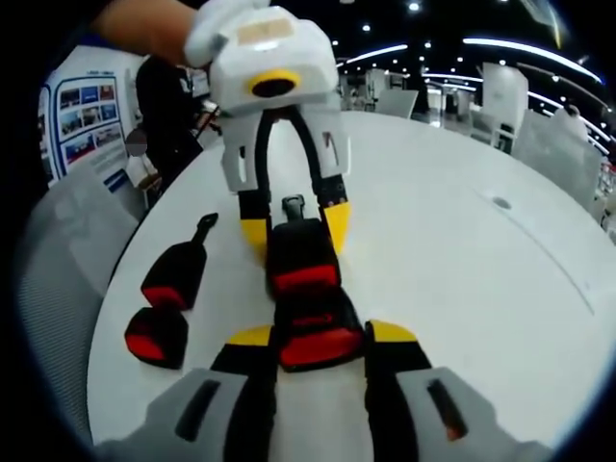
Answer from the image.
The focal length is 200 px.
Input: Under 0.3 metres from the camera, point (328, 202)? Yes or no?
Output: yes
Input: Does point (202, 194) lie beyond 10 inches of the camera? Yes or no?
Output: yes
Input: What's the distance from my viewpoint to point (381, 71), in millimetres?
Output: 4315
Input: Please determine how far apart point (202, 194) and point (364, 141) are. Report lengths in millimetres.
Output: 431
